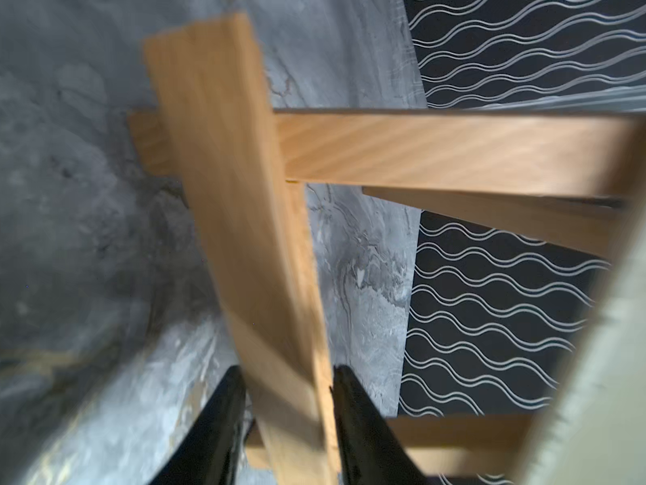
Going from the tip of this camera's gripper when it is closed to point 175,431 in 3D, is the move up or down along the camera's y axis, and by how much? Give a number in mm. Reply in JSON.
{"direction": "down", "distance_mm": 25}

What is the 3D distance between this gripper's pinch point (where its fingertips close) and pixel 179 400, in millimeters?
50

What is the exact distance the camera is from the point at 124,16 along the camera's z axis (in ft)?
0.238

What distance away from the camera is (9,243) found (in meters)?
0.058

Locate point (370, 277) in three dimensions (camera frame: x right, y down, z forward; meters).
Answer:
(0.050, 0.035, 0.310)

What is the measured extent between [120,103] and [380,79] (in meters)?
0.261

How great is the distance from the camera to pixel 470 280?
552 mm

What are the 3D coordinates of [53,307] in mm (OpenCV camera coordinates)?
(-74, 17, 67)

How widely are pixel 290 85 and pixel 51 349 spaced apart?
146mm

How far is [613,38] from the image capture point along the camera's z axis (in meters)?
0.381

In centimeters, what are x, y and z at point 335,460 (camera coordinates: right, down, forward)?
(0.4, 7.3, 10.3)

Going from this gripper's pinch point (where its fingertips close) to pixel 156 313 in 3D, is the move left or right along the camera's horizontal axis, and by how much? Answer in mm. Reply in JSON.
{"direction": "left", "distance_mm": 49}

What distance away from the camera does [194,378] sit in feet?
0.368

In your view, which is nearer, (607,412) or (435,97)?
(607,412)

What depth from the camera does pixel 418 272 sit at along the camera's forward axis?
23.28 inches

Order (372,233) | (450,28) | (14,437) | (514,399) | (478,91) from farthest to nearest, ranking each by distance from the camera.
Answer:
1. (514,399)
2. (478,91)
3. (450,28)
4. (372,233)
5. (14,437)

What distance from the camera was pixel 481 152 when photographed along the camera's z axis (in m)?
0.068

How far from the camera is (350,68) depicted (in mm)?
211

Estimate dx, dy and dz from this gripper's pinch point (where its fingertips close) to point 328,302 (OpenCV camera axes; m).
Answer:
(0.014, -0.002, 0.122)

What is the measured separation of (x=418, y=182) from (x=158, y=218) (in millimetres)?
85

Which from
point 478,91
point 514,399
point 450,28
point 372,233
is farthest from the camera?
point 514,399

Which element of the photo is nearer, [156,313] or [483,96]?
[156,313]

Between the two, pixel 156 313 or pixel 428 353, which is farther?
pixel 428 353

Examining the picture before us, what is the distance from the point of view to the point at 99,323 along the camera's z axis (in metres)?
0.077

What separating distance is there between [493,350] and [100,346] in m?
0.591

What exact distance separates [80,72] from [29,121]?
0.018m

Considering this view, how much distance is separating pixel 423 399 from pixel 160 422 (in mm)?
558
